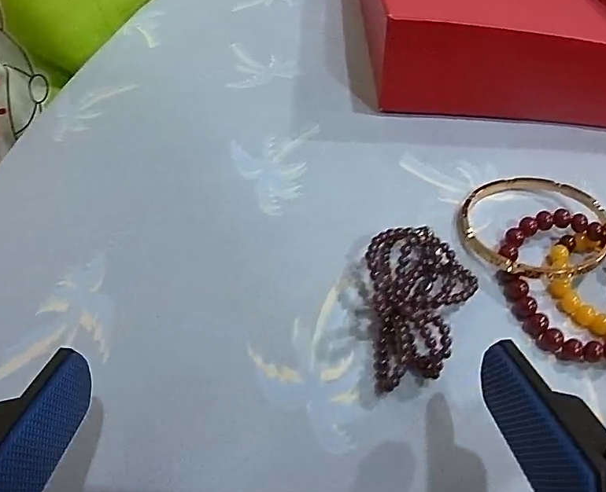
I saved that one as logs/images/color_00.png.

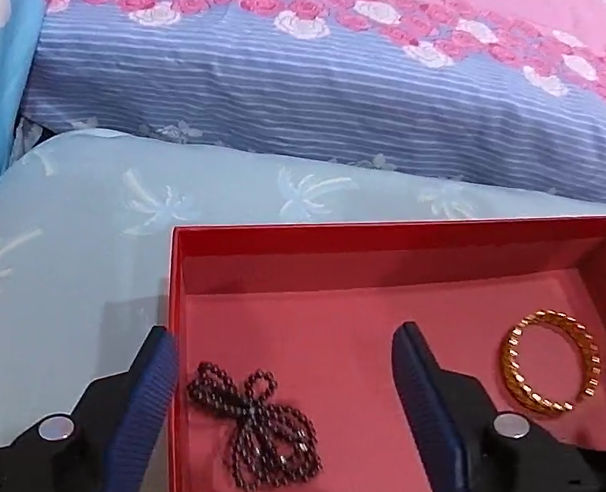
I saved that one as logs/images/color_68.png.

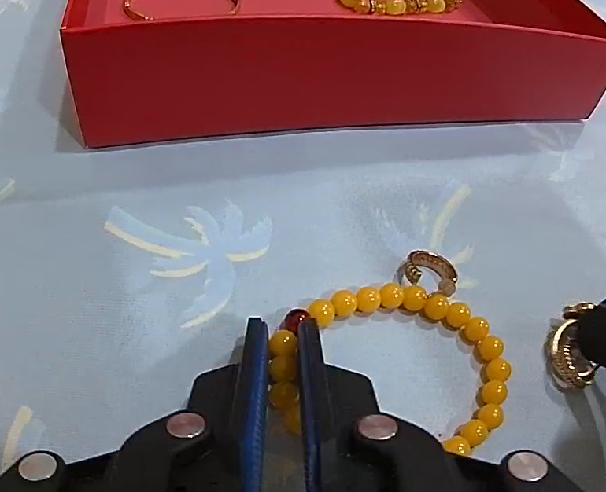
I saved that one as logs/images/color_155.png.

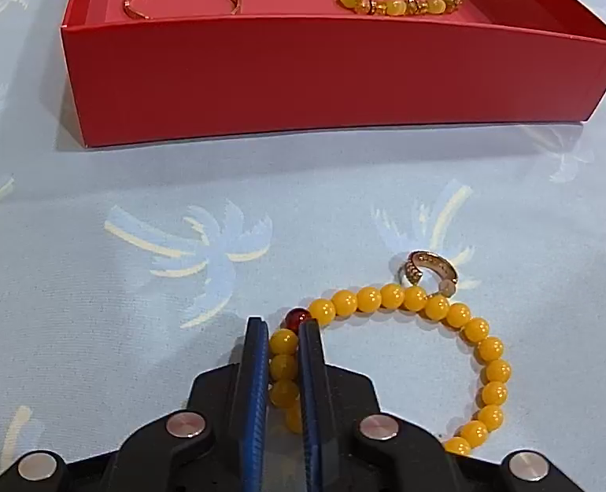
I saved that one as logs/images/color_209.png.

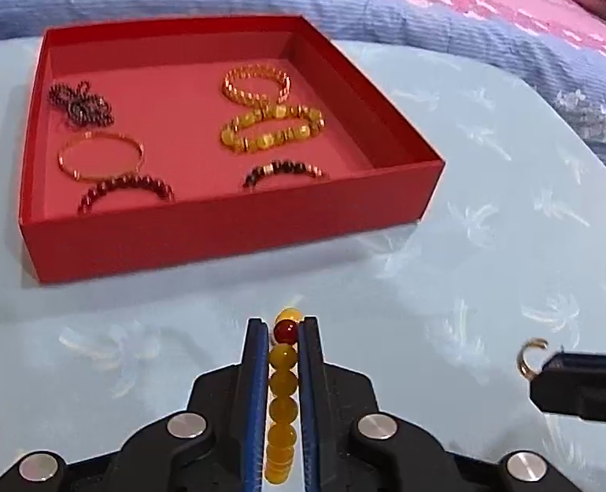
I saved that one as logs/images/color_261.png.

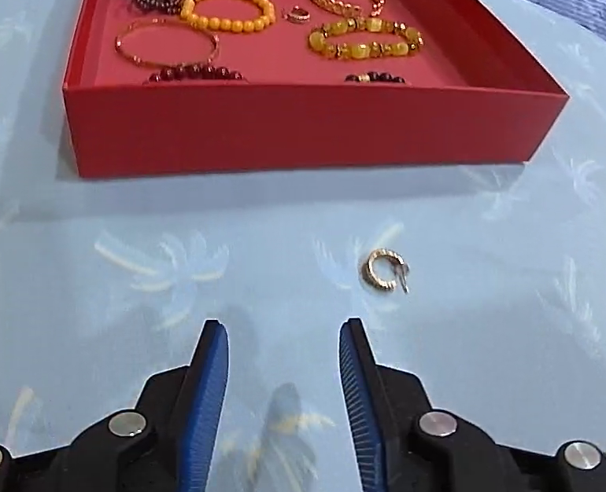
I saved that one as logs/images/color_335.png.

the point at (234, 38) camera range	276 mm
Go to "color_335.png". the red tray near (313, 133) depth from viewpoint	199 mm
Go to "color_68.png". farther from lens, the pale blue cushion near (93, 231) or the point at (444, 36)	the point at (444, 36)
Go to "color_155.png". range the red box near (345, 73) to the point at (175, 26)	61 mm
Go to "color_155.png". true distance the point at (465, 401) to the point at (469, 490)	58 mm
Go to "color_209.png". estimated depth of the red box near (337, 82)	160 mm
